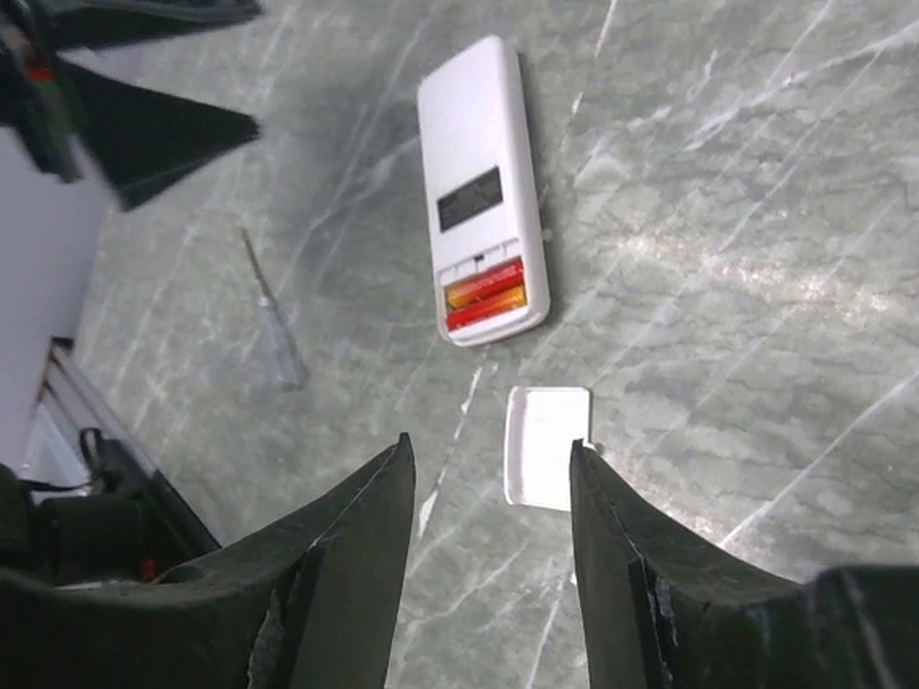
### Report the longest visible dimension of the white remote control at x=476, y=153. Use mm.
About 132 millimetres.

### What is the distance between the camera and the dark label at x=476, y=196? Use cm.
Depth: 27.3 centimetres.

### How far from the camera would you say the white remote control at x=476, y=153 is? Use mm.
I'd say 274 millimetres.

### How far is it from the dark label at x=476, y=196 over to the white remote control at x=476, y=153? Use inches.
approx 0.8 inches

